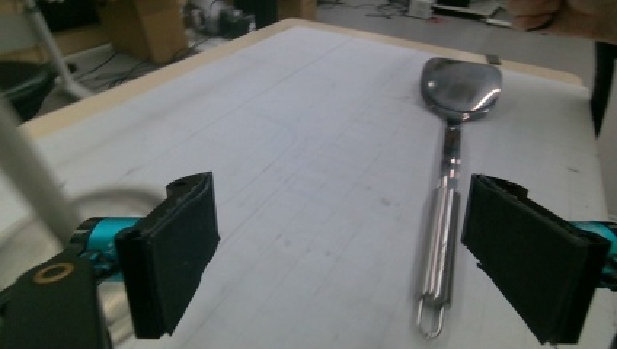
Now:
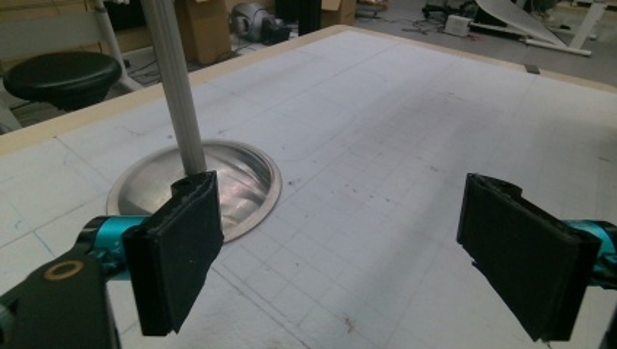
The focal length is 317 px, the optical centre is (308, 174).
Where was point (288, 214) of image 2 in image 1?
[200, 289]
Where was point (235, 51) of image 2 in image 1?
[192, 47]
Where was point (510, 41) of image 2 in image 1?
[472, 21]
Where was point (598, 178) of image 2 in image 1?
[569, 195]
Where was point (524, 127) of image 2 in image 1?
[487, 134]
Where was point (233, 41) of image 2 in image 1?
[190, 36]
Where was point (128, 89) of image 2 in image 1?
[75, 97]
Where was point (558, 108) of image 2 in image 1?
[521, 107]
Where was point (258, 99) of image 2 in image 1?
[182, 122]
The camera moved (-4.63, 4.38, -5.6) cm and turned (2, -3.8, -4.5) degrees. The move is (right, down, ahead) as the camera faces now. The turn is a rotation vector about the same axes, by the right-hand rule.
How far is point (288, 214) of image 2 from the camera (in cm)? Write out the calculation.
Match in image 1: (200, 289)
Lens distortion: small
Corrected for the turn = (200, 289) rotated by (-2, 3.8, 4.5) degrees = (213, 291)
Shift in y = 291 - 214 = 77 px
Pixels from centre = 291 - 174 = 117 px
Depth = (focal length * move down - pixels from centre * move ahead) / shift = (317 * 4.38 - 117 * (-5.6)) / 77 = (1388.46 - (-655.2)) / 77 = 2043.66 / 77 = 26.5 cm
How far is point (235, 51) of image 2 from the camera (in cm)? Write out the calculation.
Match in image 1: (192, 47)
Lens distortion: small
Corrected for the turn = (192, 47) rotated by (-2, 3.8, 4.5) degrees = (226, 55)
Shift in x = 226 - 235 = -9 px, too small to triangulate
Depth by eye ≈ 228.7 cm
